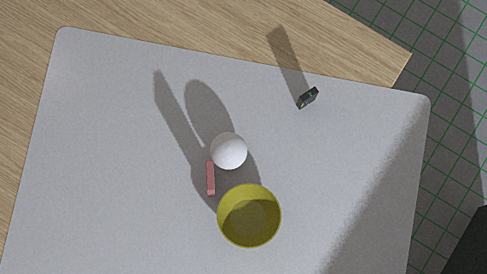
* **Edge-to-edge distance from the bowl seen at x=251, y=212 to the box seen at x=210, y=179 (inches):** 0.5
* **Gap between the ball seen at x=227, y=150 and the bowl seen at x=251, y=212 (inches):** 1.1
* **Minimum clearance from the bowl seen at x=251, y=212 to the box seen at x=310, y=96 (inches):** 5.5
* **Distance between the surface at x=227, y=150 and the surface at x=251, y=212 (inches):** 4.2
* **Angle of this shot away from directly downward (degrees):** 11
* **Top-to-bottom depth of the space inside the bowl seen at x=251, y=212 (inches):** 1.3
